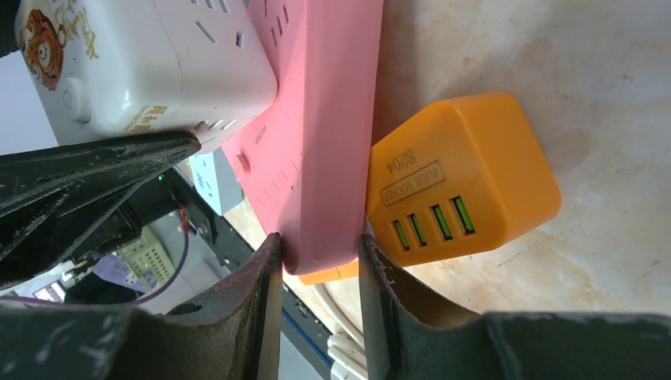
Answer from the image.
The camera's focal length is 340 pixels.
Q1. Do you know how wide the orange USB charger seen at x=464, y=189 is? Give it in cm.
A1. I'd estimate 5 cm.

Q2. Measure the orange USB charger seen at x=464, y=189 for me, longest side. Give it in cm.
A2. Somewhere around 7 cm.

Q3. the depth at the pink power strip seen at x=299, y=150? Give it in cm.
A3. I'd say 11 cm.

